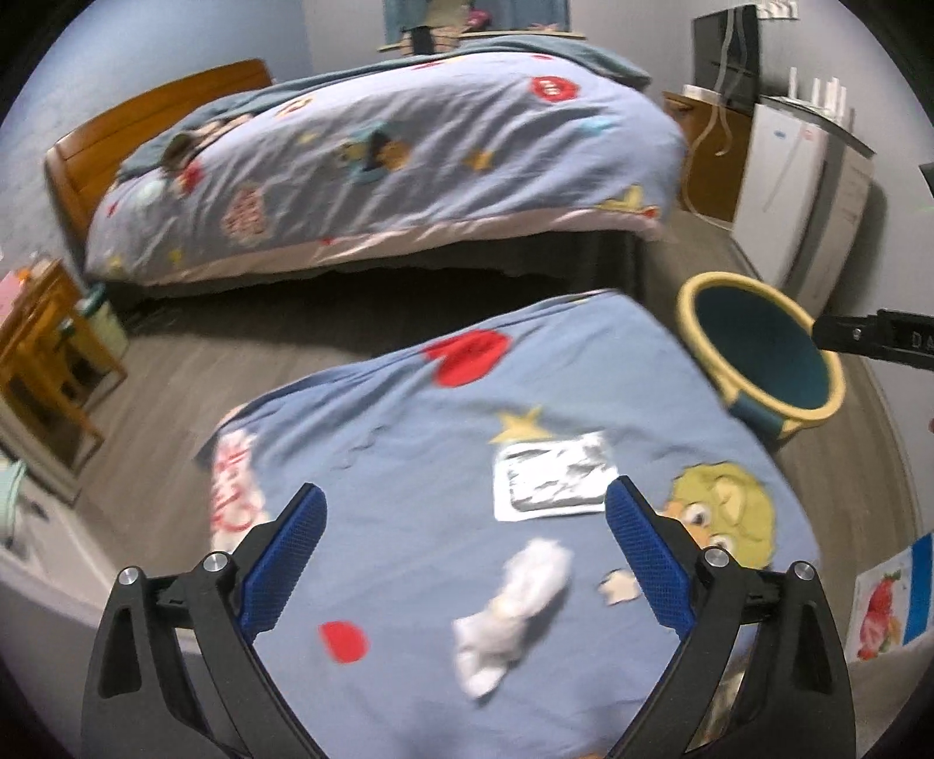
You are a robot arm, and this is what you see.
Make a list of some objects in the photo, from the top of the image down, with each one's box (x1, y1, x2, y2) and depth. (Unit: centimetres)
1. bed: [46, 37, 684, 294], 57.7 cm
2. wooden cabinet: [664, 92, 752, 222], 102.4 cm
3. bed: [200, 291, 818, 759], 31.5 cm
4. silver foil packet: [493, 432, 618, 521], 27.5 cm
5. white crumpled cloth: [453, 538, 573, 699], 18.1 cm

